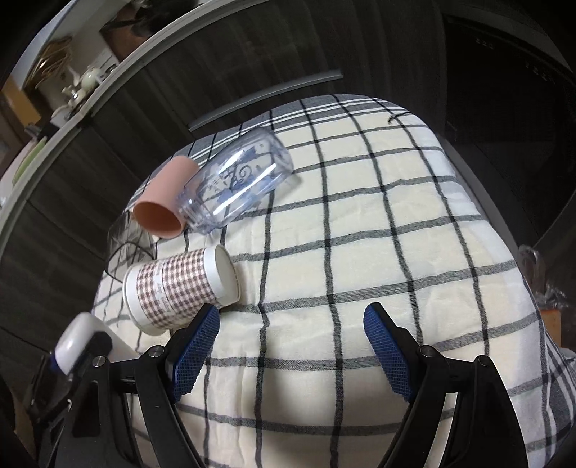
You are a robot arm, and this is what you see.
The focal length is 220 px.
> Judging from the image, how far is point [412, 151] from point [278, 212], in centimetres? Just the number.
17.4
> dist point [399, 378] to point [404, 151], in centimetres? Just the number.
23.9
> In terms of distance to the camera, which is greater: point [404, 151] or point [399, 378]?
point [404, 151]
